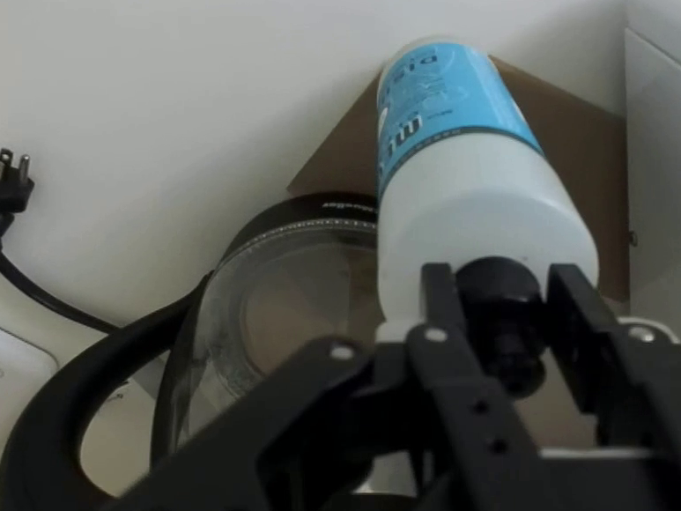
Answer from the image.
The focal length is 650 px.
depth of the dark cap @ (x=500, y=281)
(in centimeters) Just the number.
16.2
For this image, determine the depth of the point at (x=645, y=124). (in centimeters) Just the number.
30.6
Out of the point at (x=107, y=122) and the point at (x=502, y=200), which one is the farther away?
point at (x=107, y=122)
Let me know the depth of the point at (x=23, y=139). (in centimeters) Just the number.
36.2
